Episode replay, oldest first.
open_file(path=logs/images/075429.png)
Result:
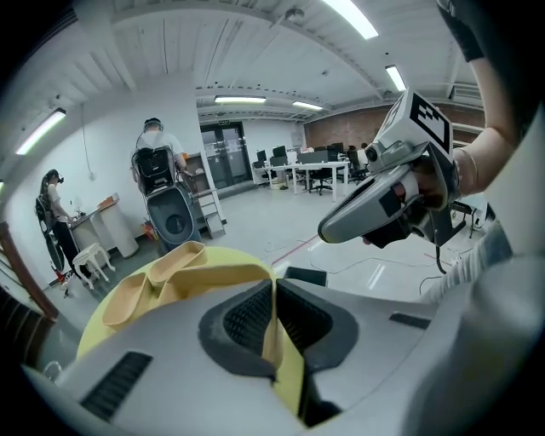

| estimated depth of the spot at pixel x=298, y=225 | 1.89 meters. |
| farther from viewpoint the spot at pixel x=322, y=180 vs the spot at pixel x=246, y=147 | The spot at pixel x=246, y=147. |
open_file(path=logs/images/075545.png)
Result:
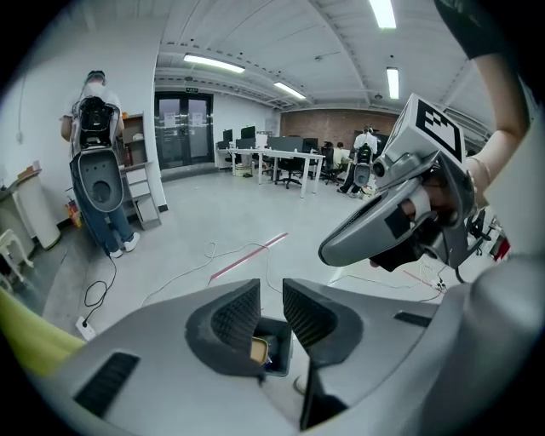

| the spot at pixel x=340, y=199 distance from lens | 2.46 meters. |
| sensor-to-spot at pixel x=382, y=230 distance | 0.08 meters. |
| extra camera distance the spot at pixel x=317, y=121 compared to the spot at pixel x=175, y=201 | 2.17 meters. |
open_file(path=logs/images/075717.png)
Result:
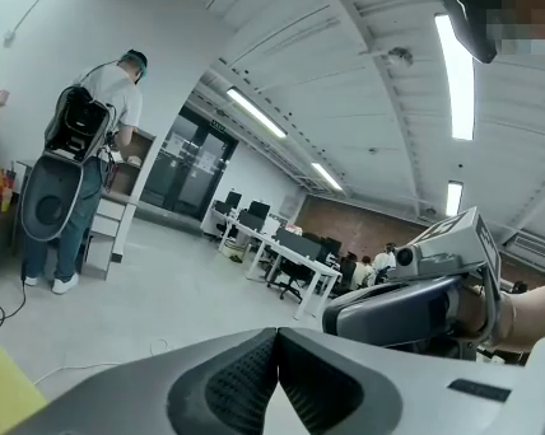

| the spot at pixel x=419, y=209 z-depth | 3.83 meters. |
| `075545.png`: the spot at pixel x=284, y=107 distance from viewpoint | 4.46 meters. |
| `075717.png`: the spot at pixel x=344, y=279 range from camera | 3.58 meters. |
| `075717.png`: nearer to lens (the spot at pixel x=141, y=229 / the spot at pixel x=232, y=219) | The spot at pixel x=141, y=229. |
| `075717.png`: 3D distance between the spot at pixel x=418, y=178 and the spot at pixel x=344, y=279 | 2.39 meters. |
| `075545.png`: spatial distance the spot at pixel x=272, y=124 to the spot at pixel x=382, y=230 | 6.32 meters. |
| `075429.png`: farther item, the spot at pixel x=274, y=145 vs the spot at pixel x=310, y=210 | The spot at pixel x=274, y=145. |
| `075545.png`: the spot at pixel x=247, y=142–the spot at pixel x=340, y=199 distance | 2.43 meters. |
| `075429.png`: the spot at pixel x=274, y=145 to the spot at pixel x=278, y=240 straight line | 4.76 meters. |
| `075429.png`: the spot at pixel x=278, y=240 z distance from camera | 1.61 meters. |
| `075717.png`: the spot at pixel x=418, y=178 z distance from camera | 3.00 meters. |
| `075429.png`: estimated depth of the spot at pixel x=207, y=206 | 1.72 meters. |
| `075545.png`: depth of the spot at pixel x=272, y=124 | 4.87 meters. |
